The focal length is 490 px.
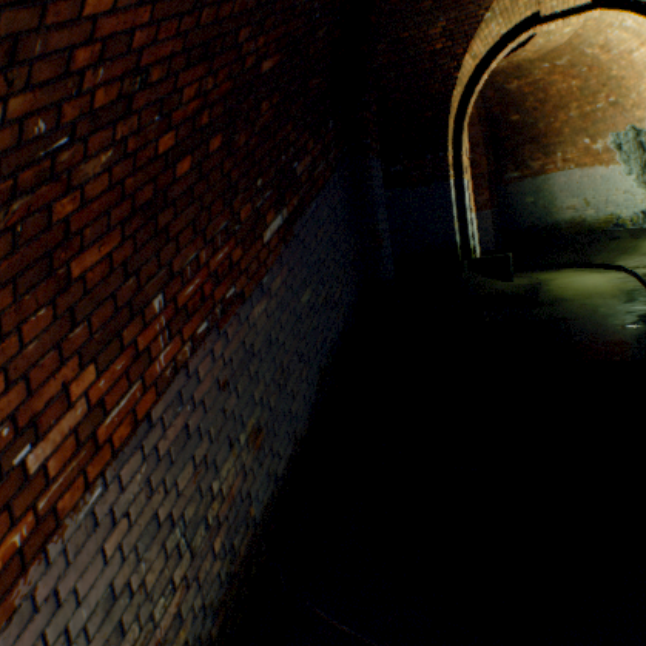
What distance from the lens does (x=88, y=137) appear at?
2066 millimetres

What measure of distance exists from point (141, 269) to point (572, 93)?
12133mm

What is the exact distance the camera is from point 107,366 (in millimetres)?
2382

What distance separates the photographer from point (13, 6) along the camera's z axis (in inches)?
58.9

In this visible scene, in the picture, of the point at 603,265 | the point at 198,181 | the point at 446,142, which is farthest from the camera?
the point at 603,265

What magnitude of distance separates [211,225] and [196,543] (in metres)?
1.80

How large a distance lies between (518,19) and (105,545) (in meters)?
9.59

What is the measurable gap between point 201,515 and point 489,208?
12140 mm

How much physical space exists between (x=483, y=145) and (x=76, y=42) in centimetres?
1251

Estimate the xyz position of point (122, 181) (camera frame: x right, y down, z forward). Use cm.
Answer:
(-88, -64, 234)

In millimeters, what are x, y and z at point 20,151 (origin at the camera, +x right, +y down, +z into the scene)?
(-997, -576, 1791)

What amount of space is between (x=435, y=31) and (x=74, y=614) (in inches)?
339

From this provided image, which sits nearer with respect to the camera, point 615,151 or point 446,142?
point 446,142

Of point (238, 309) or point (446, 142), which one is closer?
point (238, 309)

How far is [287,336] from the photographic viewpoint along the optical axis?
380cm

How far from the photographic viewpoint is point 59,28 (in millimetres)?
1693

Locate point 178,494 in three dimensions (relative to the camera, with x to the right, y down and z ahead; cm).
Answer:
(-75, 91, 275)

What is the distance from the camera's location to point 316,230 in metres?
4.31

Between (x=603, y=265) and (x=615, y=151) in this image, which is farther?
(x=615, y=151)

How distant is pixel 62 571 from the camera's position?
7.13 ft

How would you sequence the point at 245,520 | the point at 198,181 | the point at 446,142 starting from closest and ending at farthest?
1. the point at 198,181
2. the point at 245,520
3. the point at 446,142

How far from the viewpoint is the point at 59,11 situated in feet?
5.42

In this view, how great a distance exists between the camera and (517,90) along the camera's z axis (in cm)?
1169
